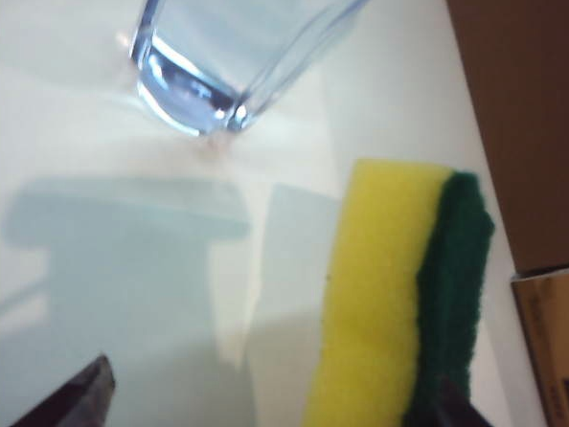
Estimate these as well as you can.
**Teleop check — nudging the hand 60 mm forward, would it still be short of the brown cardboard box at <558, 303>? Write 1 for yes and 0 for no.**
1

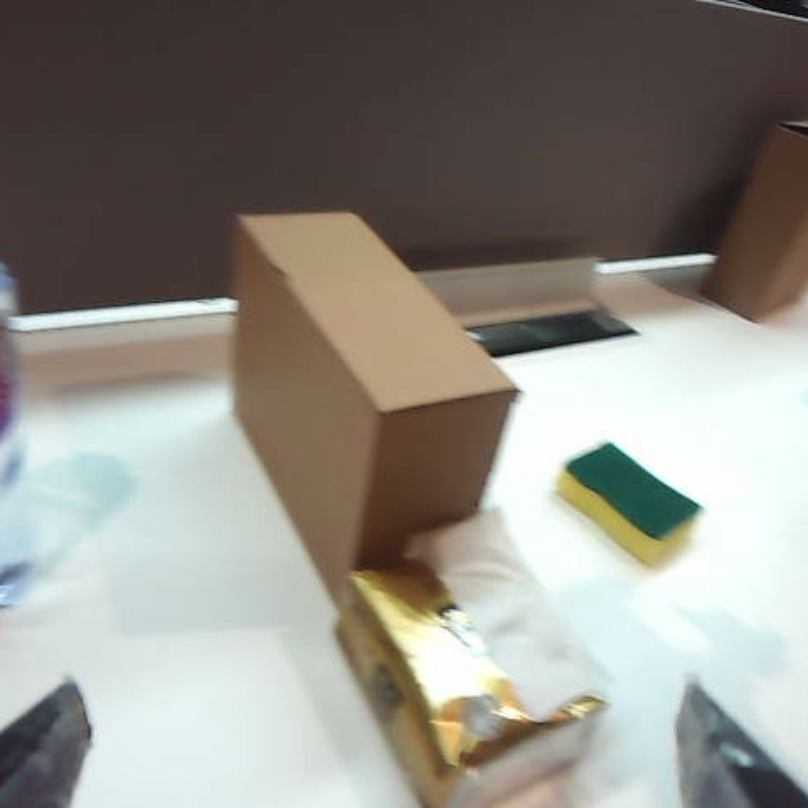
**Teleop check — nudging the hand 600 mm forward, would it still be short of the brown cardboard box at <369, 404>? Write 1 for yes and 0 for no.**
0

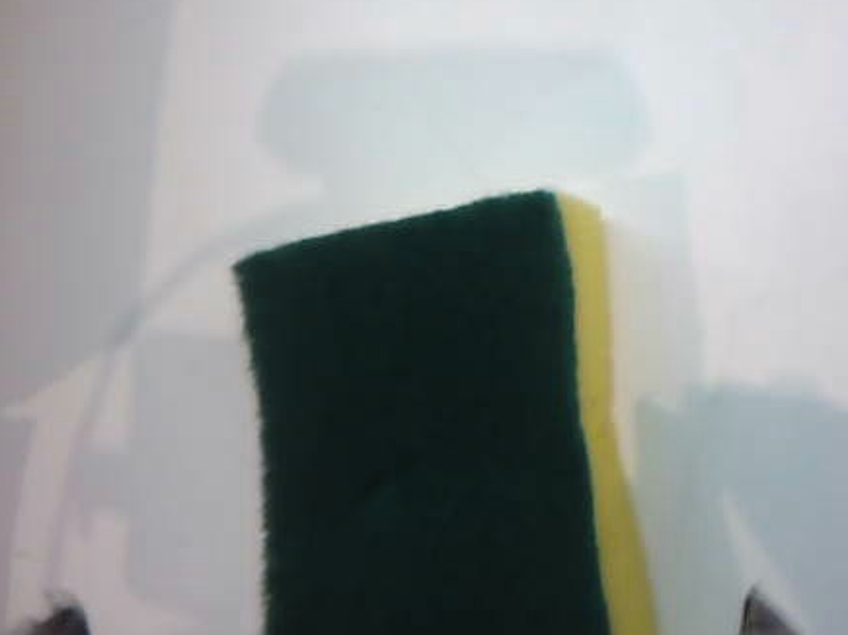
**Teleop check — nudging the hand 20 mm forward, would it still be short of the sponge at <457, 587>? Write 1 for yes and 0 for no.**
1

